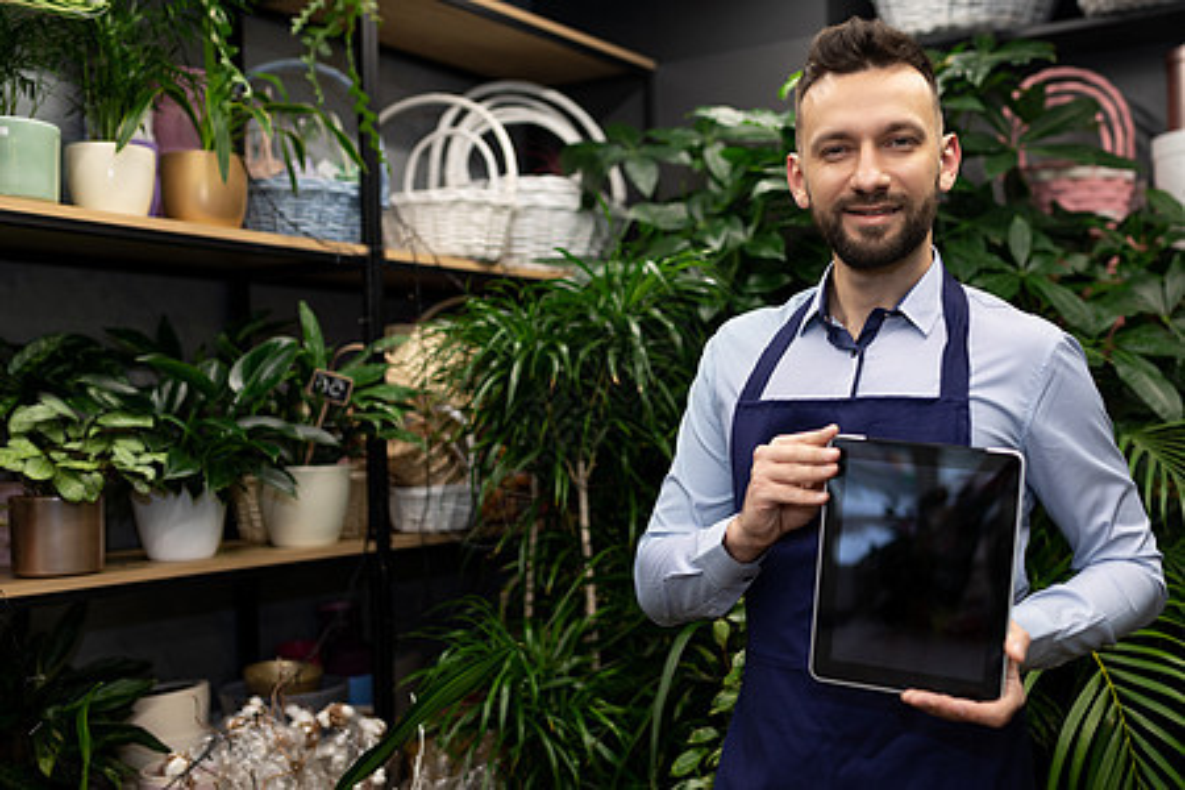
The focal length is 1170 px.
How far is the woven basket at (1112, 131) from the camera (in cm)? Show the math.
Edge pixels: (1070, 65), (1070, 212)
Actual size ≈ 32.7 cm
Size in the image = 212 − 65 = 147 px
Depth = focal length × actual size / size in the image = 1170 × 32.7 / 147 = 260.3 cm
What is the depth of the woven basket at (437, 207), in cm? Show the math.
Edge pixels: (450, 94), (450, 257)
Actual size ≈ 35.0 cm
Size in the image = 257 − 94 = 163 px
Depth = focal length × actual size / size in the image = 1170 × 35.0 / 163 = 251.2 cm
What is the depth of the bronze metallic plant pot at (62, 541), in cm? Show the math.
Edge pixels: (9, 536), (105, 536)
Actual size ≈ 15.1 cm
Size in the image = 105 − 9 = 96 px
Depth = focal length × actual size / size in the image = 1170 × 15.1 / 96 = 184.0 cm
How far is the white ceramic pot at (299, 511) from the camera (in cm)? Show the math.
Edge pixels: (260, 505), (348, 505)
Actual size ≈ 16.8 cm
Size in the image = 348 − 260 = 88 px
Depth = focal length × actual size / size in the image = 1170 × 16.8 / 88 = 223.4 cm
